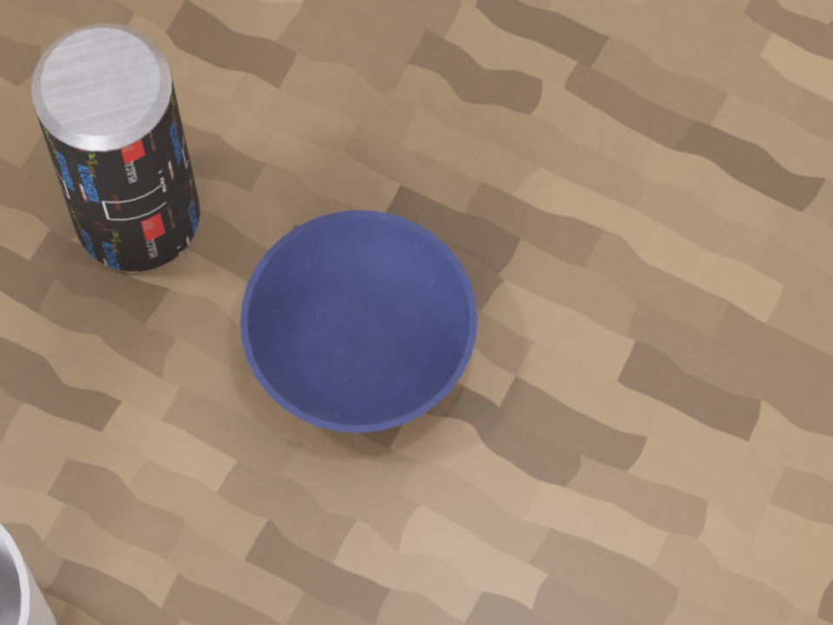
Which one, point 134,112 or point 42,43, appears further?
point 42,43

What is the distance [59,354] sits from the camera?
46.49 inches

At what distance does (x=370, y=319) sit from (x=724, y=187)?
16.1cm

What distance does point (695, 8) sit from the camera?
1.232 metres

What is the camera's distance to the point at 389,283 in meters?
1.184

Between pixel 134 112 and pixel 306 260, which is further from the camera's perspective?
pixel 306 260

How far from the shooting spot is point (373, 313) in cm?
118.1

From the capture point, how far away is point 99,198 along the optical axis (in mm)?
1116

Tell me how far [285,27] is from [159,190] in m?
0.139

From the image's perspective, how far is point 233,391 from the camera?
117.4cm

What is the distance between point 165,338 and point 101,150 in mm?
133

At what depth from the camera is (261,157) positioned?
3.972ft

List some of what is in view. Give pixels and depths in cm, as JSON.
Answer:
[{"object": "bowl", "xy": [358, 321], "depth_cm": 118.0}]

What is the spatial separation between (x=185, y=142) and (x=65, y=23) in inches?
5.13

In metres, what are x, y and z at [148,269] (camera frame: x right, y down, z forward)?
(-0.111, -0.018, 1.187)

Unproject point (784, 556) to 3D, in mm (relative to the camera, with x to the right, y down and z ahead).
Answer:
(148, 98, 1146)

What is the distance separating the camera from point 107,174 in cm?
109.2
